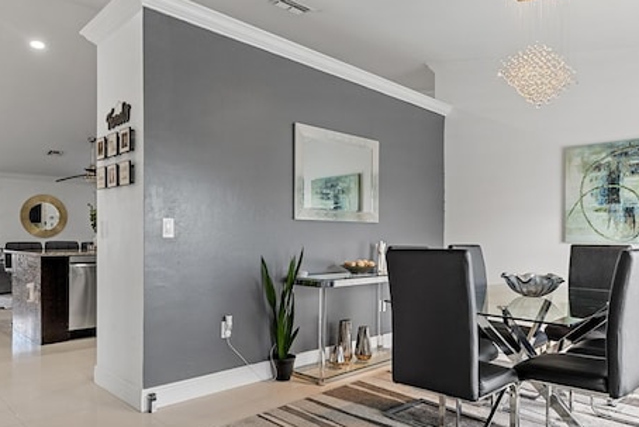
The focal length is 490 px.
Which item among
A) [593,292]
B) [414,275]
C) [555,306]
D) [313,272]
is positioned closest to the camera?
[414,275]

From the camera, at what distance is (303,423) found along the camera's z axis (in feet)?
9.01

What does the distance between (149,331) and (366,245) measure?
2.28m

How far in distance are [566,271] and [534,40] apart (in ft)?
6.85

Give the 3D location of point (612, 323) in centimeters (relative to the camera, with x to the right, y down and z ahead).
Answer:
(121, 46, 208)

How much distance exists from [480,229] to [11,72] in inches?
219

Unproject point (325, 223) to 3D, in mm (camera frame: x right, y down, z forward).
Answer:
(51, 89, 4249)

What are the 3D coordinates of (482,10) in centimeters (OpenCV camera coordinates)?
(122, -152, 387)

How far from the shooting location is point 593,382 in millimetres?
2126

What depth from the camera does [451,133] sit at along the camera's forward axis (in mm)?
5621

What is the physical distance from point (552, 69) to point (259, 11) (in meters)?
2.16

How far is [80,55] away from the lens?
17.6 ft

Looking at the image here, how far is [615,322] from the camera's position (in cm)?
207

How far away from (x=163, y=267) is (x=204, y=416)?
3.10ft

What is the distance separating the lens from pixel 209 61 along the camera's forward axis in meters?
3.39

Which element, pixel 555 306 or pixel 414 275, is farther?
pixel 555 306

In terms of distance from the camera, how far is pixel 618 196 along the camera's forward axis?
175 inches

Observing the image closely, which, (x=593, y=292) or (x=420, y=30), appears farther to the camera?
(x=420, y=30)

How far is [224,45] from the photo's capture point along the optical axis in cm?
349

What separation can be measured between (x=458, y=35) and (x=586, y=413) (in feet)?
10.2

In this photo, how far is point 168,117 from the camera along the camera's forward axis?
10.3 feet

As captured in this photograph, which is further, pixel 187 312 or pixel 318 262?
pixel 318 262

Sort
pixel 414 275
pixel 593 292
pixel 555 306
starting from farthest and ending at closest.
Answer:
1. pixel 593 292
2. pixel 555 306
3. pixel 414 275
